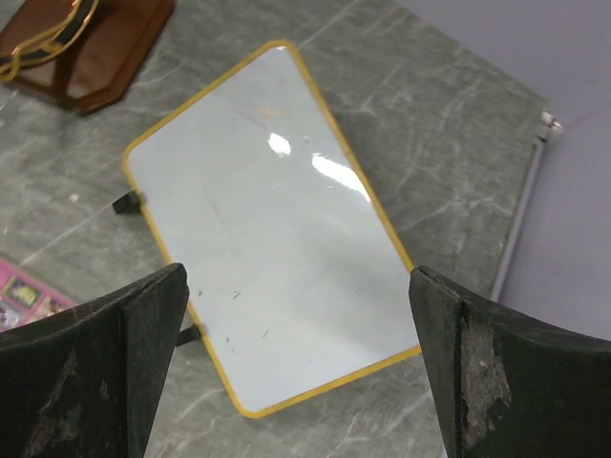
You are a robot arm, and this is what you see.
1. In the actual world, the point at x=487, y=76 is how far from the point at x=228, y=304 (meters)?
0.51 m
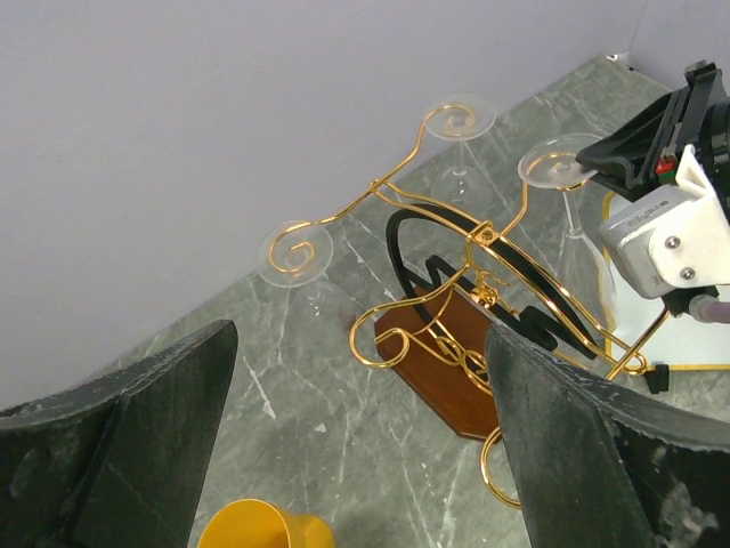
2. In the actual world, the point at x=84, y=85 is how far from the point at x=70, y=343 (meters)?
0.36 m
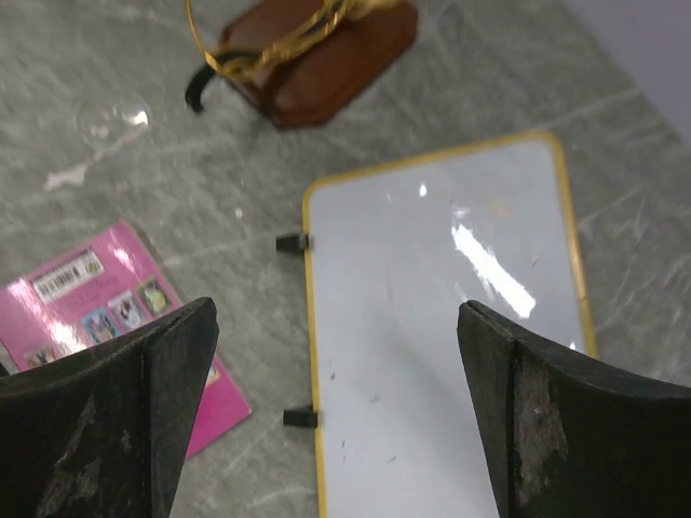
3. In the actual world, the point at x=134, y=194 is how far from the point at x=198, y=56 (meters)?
0.15 m
